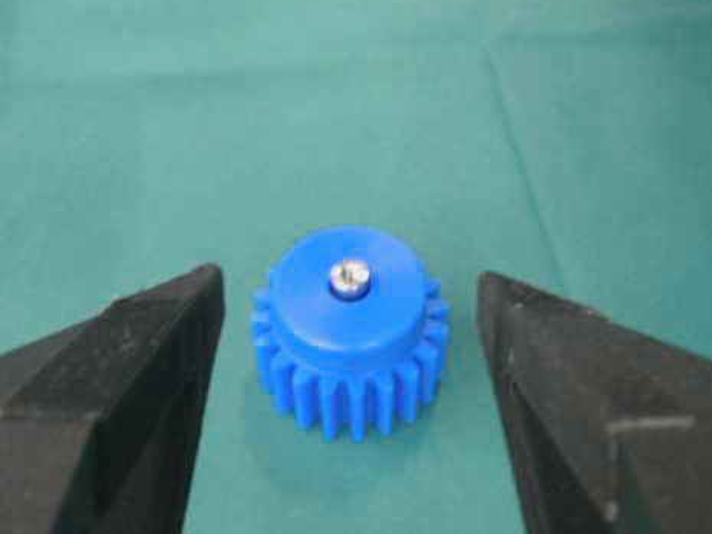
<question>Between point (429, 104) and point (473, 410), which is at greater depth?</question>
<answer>Point (429, 104)</answer>
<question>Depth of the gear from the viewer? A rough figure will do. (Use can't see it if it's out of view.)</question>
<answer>30 cm</answer>
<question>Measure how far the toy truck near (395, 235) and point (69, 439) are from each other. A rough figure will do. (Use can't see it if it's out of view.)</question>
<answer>can't see it</answer>
